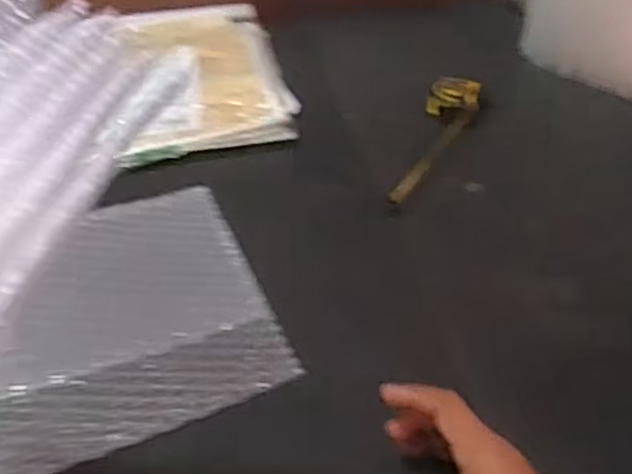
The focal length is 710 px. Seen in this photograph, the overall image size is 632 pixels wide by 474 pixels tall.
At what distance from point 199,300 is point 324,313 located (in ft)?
0.312

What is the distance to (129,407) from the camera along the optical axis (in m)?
0.508

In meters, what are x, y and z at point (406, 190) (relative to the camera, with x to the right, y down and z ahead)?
(0.084, -0.043, 0.647)

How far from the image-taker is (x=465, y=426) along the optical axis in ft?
1.284

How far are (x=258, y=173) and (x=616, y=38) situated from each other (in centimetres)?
42.1

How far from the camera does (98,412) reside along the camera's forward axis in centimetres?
50.5

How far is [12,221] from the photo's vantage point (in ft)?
0.657

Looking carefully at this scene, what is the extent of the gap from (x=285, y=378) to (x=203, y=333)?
0.073 meters

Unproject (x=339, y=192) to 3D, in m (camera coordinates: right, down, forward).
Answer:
(0.024, -0.042, 0.656)

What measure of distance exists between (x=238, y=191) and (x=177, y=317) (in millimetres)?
150

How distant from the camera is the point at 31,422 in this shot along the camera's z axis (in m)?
0.496

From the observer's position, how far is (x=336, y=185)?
663 mm

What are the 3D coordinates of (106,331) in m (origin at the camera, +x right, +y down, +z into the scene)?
(-0.145, 0.066, 0.551)

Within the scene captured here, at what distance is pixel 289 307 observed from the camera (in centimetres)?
57.6

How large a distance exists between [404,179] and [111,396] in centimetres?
30.2

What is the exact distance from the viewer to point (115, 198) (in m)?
0.664

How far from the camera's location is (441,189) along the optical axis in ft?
2.112
